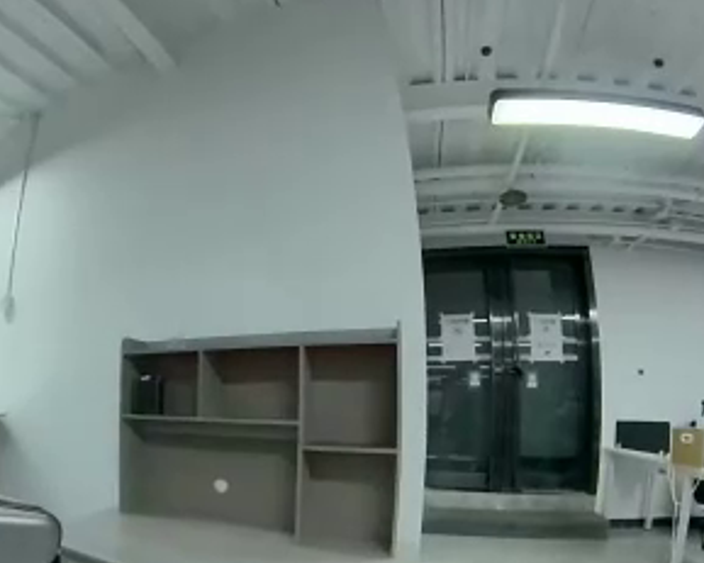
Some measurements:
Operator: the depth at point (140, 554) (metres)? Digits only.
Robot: 0.578
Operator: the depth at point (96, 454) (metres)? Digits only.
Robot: 1.047
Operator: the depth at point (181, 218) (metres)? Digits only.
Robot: 1.314
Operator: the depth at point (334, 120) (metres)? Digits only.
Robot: 1.360
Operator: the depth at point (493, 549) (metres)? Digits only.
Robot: 2.398
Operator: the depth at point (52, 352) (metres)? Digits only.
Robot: 1.225
